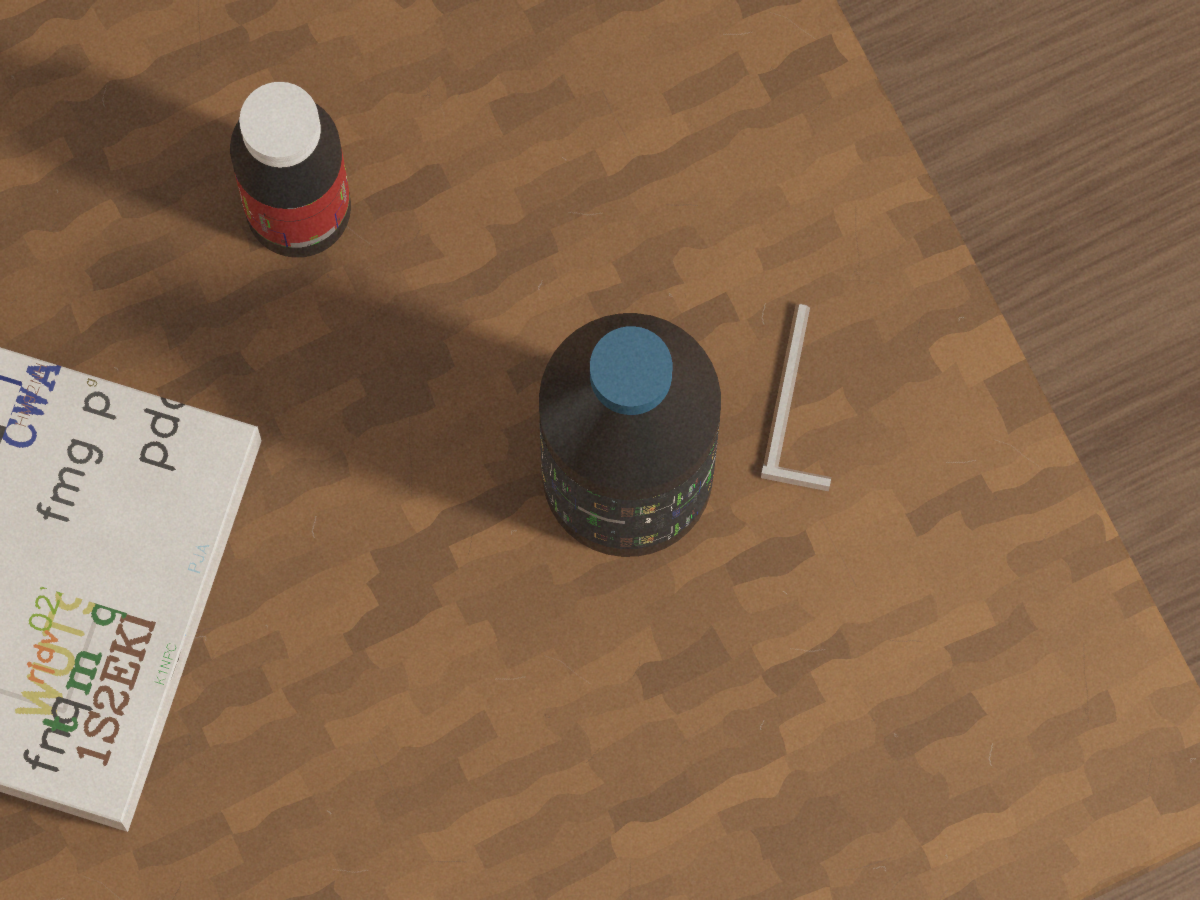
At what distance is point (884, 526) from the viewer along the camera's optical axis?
1.84 metres

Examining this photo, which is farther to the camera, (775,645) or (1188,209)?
(1188,209)

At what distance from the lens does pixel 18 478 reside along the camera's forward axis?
181.5 cm

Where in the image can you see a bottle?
(290, 171)

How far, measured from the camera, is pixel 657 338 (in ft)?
5.50

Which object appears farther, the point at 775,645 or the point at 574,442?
the point at 775,645

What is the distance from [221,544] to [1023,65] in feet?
3.82

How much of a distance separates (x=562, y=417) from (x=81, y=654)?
22.6 cm

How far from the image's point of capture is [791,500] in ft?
6.04

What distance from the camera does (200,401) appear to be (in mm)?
1848

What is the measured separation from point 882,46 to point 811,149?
1.01m

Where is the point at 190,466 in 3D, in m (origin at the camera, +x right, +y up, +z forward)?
(-0.161, -0.006, 1.816)

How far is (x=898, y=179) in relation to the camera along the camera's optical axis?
1.87m

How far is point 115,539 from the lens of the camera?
1809 millimetres

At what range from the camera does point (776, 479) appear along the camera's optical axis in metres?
1.84

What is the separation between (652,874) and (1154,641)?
219 mm

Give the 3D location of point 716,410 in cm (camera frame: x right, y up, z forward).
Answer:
(4.3, 1.5, 172.3)

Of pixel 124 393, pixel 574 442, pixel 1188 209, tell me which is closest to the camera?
pixel 574 442
